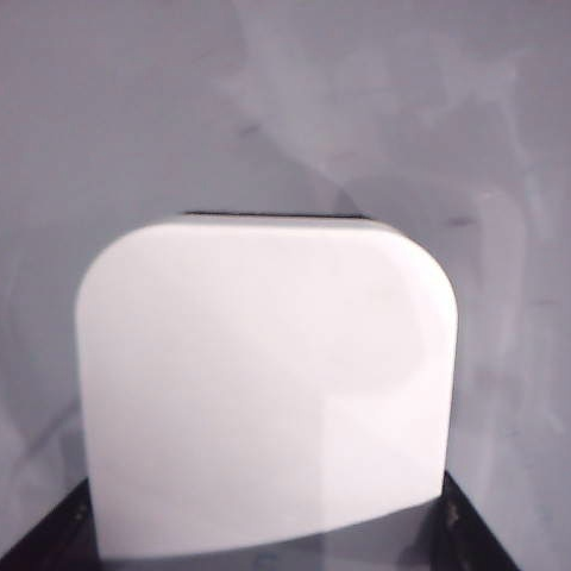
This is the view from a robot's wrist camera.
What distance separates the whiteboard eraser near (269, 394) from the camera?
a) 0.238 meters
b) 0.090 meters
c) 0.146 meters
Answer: b) 0.090 meters
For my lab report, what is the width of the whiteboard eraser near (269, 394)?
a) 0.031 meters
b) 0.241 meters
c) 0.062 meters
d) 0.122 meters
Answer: c) 0.062 meters
